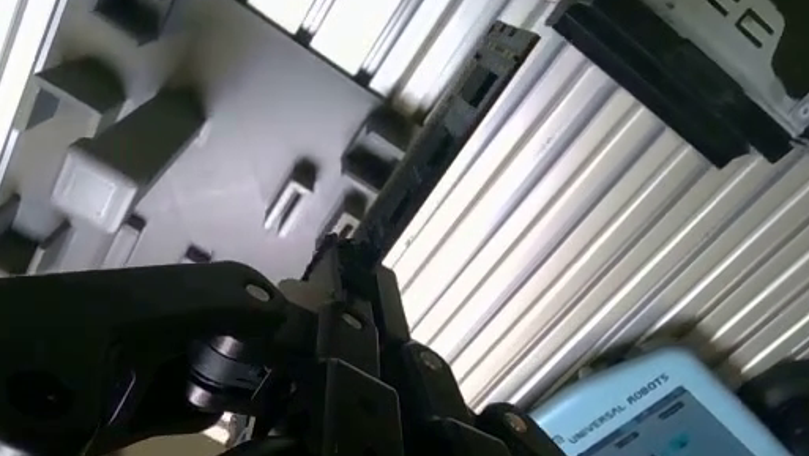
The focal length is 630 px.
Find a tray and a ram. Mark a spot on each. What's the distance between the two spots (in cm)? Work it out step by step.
Tray: at (229, 108), depth ~ 35.6 cm
Ram: at (439, 134), depth ~ 15.0 cm
Difference in the image plane ~ 11.3 cm
Depth difference = 35.6 - 15.0 = 20.6 cm
Total distance = sqrt(difference in the image plane**2 + depth difference**2) = sqrt(11.3**2 + 20.6**2) = 23.5 cm
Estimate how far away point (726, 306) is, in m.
0.417
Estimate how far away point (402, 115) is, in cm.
35.6
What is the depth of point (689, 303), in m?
0.416
